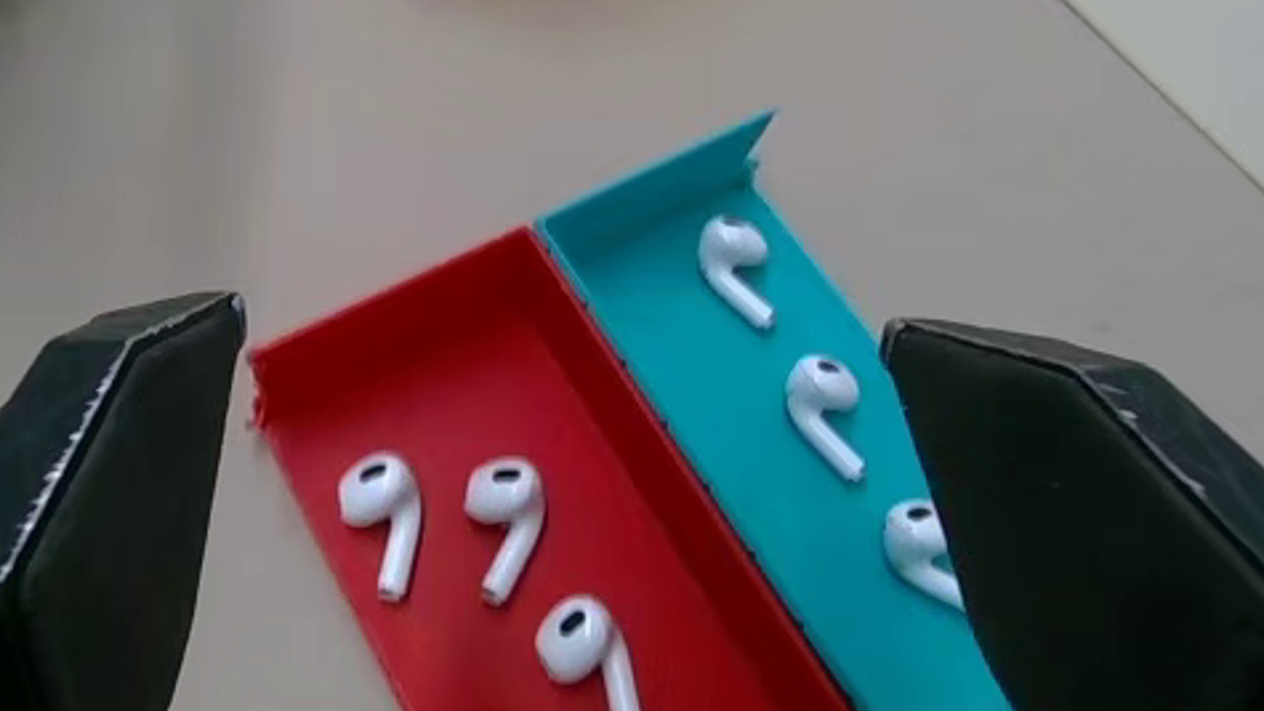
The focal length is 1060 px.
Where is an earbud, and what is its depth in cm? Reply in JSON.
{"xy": [501, 493], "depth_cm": 22.3}
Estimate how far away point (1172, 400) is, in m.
0.072
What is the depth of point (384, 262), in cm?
25.8
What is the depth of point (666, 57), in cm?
29.2
